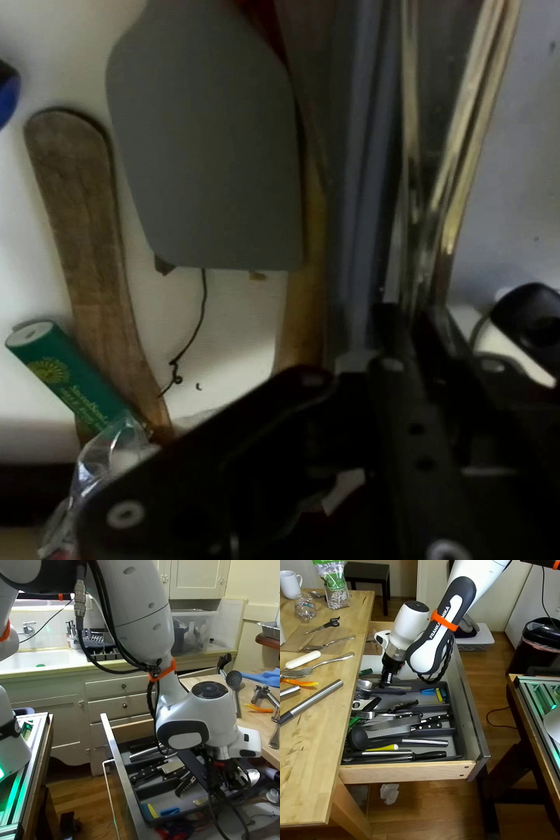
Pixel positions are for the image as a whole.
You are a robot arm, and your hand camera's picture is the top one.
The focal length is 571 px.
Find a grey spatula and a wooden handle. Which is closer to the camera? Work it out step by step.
Grey spatula: at (205, 140), depth ≈ 17.1 cm
Wooden handle: at (81, 210), depth ≈ 20.4 cm
Compare the depths: 17.1 < 20.4
Closer to the camera: grey spatula
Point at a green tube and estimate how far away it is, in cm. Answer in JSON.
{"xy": [69, 381], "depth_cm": 24.7}
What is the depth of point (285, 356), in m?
0.247
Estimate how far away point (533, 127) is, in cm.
17.1
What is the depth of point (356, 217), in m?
0.140
